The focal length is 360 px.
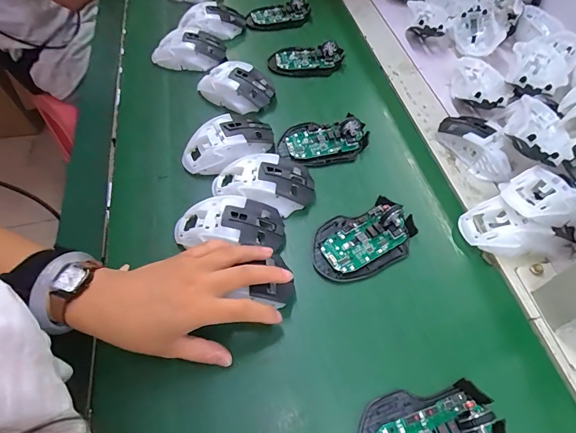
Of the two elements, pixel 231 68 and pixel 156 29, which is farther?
pixel 156 29

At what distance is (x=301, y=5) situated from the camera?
595mm

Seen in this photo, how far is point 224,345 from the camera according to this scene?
31.5 centimetres

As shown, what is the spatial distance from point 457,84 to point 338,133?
20.2 cm

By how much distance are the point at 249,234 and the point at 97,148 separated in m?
0.893

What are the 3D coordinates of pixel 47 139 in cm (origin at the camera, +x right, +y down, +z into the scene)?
(-98.7, -31.6, 146.9)

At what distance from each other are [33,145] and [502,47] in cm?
167.1

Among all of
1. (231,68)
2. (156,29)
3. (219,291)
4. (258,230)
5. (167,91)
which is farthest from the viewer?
(156,29)

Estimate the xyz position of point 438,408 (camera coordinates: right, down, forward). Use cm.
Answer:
(12.0, 15.3, 28.6)

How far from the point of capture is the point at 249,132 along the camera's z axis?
0.434 m

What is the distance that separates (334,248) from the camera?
36.9cm

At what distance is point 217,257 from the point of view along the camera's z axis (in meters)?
0.312

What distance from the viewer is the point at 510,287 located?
35.5 cm

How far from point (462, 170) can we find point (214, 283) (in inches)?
12.82

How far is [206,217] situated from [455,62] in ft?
1.392

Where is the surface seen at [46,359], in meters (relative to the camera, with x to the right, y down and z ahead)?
(-0.158, 0.093, 0.234)

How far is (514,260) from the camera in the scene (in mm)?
370

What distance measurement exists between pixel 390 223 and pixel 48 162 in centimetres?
159.0

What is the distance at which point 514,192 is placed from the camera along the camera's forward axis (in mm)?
359

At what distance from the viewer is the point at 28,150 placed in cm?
148.9

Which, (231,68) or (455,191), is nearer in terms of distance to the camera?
(455,191)

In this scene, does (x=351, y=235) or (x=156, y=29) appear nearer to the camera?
(x=351, y=235)

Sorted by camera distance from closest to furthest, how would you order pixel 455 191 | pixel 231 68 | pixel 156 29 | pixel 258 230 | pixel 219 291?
pixel 219 291
pixel 258 230
pixel 455 191
pixel 231 68
pixel 156 29
